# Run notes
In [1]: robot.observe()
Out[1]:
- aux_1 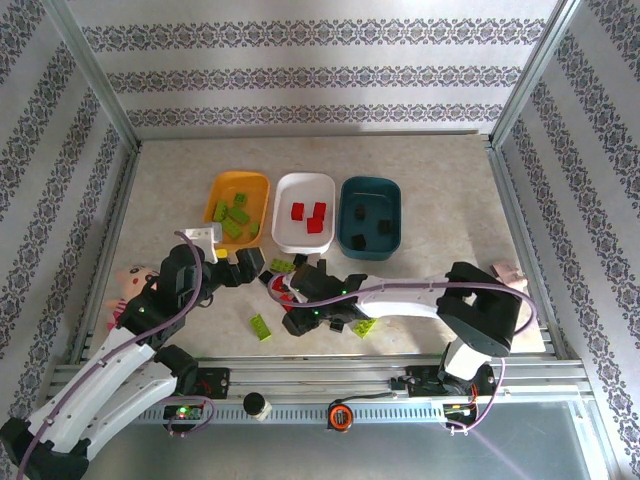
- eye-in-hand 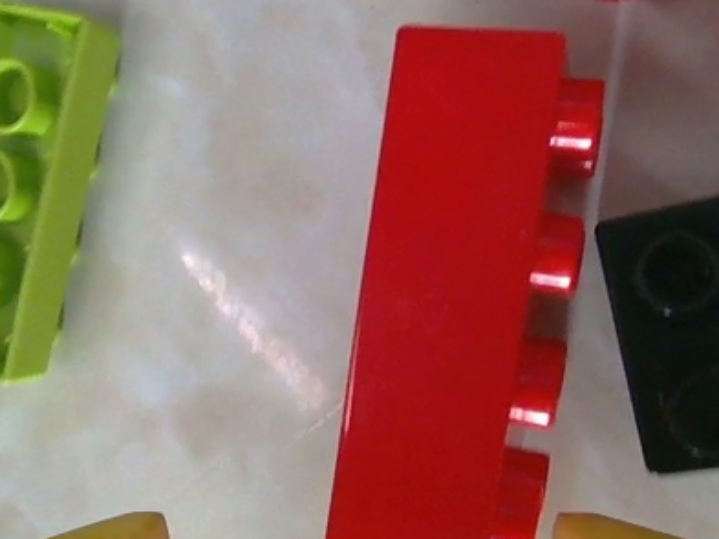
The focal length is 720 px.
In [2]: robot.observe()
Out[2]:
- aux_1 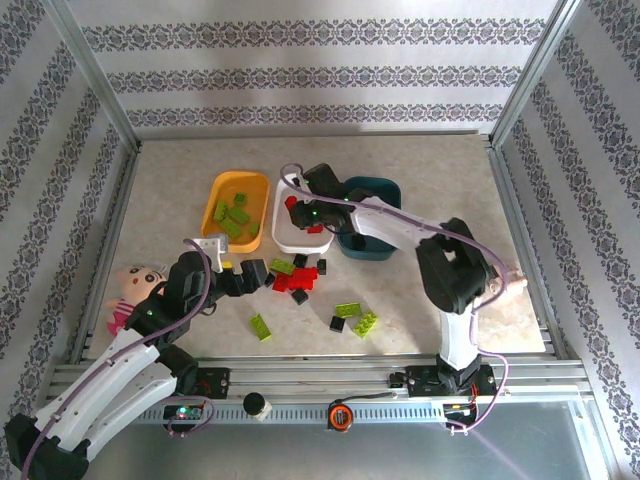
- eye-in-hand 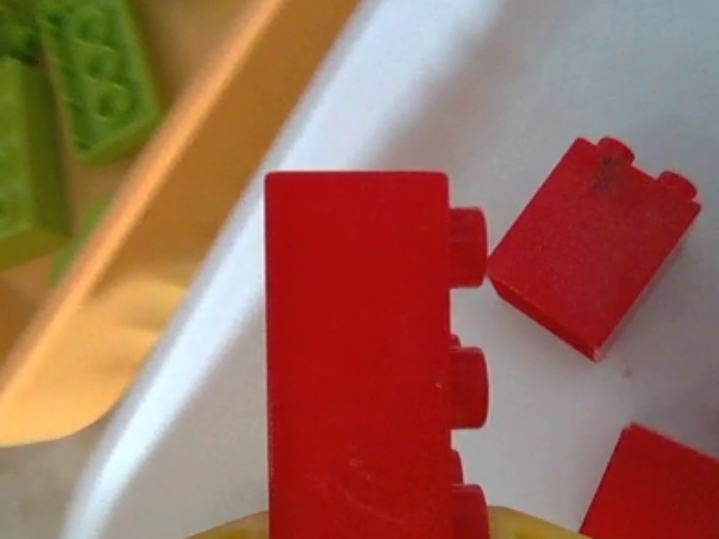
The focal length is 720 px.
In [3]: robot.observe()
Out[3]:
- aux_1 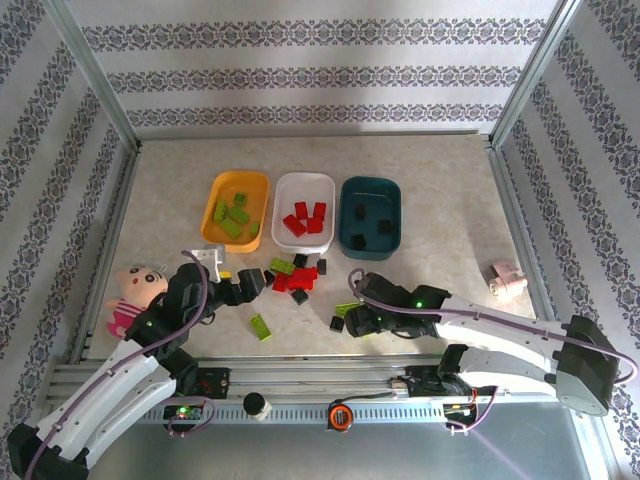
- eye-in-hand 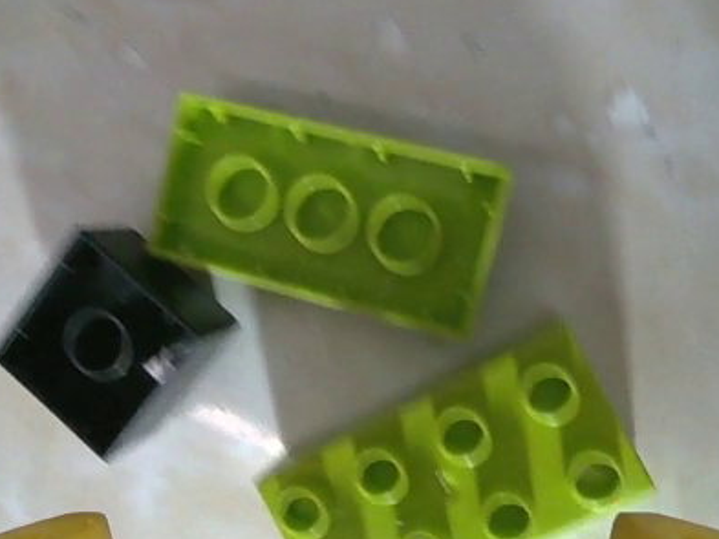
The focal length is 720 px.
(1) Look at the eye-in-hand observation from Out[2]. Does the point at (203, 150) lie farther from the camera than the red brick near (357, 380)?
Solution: yes
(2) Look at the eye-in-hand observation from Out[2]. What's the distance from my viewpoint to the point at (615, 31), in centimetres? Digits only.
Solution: 19.7
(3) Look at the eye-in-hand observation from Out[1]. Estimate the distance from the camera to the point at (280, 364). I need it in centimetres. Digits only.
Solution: 12.1
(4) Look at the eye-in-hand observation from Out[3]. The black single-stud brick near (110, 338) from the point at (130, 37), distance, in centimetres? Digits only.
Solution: 6.4
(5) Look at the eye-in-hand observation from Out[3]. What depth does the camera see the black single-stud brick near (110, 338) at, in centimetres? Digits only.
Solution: 13.5
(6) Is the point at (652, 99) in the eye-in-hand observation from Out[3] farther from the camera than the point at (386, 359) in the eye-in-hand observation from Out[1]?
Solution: yes
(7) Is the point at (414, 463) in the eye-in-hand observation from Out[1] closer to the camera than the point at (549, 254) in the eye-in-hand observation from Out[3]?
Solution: yes
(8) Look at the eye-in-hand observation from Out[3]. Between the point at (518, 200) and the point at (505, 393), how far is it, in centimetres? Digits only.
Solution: 3.8
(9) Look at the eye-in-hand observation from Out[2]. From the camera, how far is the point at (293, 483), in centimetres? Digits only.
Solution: 7.2
